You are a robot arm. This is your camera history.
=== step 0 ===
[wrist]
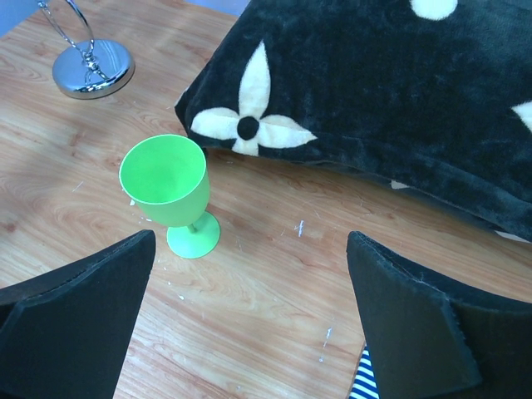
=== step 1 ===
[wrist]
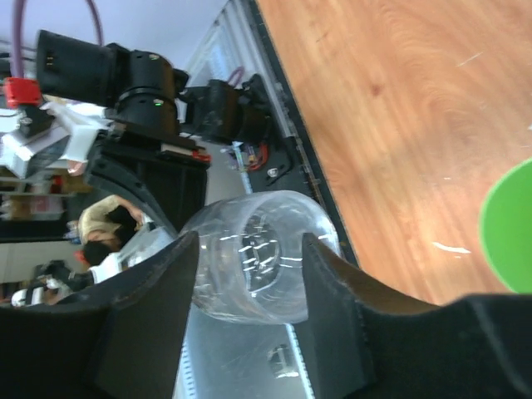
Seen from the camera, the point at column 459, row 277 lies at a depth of 0.328 m.
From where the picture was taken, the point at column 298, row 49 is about 0.514 m away.
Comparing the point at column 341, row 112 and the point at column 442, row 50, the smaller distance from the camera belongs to the point at column 442, row 50.
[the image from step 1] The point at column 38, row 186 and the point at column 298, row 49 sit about 4.867 m from each other.
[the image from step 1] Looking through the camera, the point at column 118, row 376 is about 0.067 m away.
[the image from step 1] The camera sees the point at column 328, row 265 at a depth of 0.100 m.
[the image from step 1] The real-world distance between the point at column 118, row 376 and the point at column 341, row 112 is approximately 0.434 m.
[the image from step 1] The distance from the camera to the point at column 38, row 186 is 4.282 m.
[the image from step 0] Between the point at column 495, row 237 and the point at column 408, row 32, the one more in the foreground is the point at column 408, row 32.
